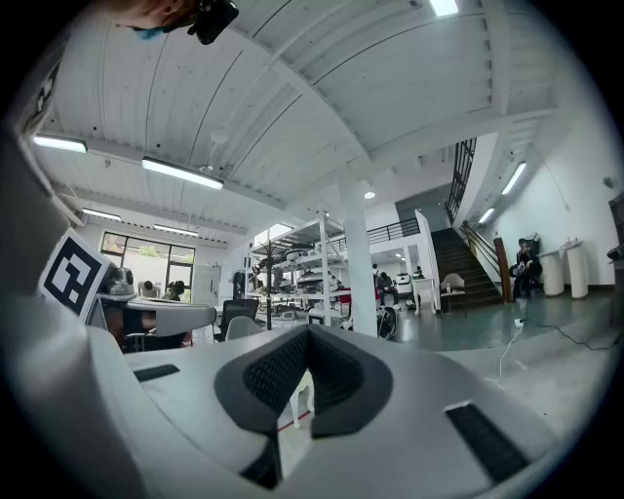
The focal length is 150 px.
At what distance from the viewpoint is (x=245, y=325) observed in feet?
4.487

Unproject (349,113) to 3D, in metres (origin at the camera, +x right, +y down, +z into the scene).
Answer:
(0.414, -1.437, 1.209)

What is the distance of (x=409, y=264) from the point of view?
5391mm

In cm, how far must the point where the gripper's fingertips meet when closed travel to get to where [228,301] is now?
172.1

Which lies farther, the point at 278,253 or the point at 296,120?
the point at 278,253

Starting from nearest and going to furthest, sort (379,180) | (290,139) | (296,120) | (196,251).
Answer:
1. (296,120)
2. (290,139)
3. (196,251)
4. (379,180)

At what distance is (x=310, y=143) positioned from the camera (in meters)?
1.614

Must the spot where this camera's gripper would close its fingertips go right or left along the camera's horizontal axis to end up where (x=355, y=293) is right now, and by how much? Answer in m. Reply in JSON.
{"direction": "right", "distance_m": 0.517}

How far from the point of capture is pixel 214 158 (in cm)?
161.4

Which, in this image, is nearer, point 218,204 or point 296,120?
point 296,120

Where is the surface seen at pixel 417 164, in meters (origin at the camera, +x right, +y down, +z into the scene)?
(4.492, -3.548, 4.865)

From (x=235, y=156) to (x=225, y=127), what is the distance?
0.475m

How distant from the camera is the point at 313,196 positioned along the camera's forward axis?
2.341 metres

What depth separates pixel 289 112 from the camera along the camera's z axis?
46.97 inches

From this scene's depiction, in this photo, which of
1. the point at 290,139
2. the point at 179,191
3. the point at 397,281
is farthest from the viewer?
the point at 397,281

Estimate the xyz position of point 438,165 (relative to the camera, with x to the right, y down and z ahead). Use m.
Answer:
(5.383, -3.529, 4.544)

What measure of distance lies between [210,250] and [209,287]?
1243 mm

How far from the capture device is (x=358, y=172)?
1863 mm

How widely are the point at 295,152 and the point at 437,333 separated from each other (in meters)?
3.028

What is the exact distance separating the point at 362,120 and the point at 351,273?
176.5 centimetres

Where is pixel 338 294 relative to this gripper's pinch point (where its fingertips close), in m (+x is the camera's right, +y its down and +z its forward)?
(0.308, 0.439, 1.409)

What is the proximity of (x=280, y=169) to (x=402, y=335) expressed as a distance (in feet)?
9.644

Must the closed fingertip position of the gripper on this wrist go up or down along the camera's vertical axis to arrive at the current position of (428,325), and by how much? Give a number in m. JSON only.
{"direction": "down", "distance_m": 1.140}

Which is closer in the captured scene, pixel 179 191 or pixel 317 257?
pixel 317 257

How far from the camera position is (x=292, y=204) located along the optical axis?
2667 millimetres

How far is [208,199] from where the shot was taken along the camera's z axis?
248.8cm

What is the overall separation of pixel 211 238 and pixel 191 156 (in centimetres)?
373.2
